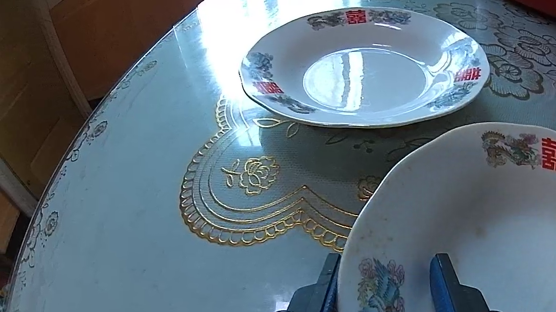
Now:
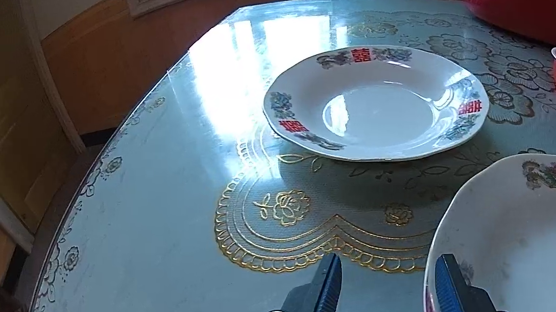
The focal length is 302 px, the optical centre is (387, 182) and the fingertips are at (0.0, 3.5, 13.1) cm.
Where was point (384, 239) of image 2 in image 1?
[352, 217]
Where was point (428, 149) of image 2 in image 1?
[412, 117]
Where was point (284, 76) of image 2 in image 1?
[269, 35]
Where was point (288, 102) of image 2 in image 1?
[268, 63]
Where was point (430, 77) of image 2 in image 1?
[427, 41]
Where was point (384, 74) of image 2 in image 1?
[378, 36]
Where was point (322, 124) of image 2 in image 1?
[301, 87]
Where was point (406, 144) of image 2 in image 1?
[391, 111]
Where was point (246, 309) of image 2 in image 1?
[203, 284]
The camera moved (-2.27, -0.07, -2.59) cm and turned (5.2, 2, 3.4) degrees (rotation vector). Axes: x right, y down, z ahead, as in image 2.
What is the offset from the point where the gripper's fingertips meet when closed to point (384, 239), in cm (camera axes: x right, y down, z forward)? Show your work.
In image 1: (352, 217)
Lens distortion: small
Corrected for the turn = (352, 217) rotated by (-5.2, -2, -3.4) degrees = (344, 248)
Shift in x = 344 − 384 = -40 px
Pixels from centre = 344 − 387 = -43 px
Depth = (focal length × move right − pixels from centre × move ahead) ÷ shift = (302 × (-2.27) − (-43) × (-2.59)) ÷ (-40) = (-685.54 − 111.37) ÷ (-40) = -796.91 ÷ (-40) = 19.9 cm
Right of the camera = (x − centre x) × depth ÷ focal length = (384 − 387) × 19.9 ÷ 302 = -0.2 cm
Down from the camera = (y − centre y) × depth ÷ focal length = (239 − 182) × 19.9 ÷ 302 = 3.8 cm
Offset = (right, down, depth) − fingertips = (-0.2, 3.8, 19.9) − (0.0, 3.5, 13.1) = (-0.2, 0.3, 6.8) cm
Between the fingers? no
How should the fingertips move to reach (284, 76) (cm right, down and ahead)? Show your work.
In image 1: (269, 35)
Lens distortion: too large to triangulate
Depth by eye ≈ 27.5 cm
Right of the camera ≈ -10.2 cm
Down from the camera ≈ -10.6 cm
Offset = (right, down, depth) − fingertips = (-10.2, -10.6, 27.5) − (0.0, 3.5, 13.1) = (-10.2, -14.1, 14.4) cm
Between the fingers? no
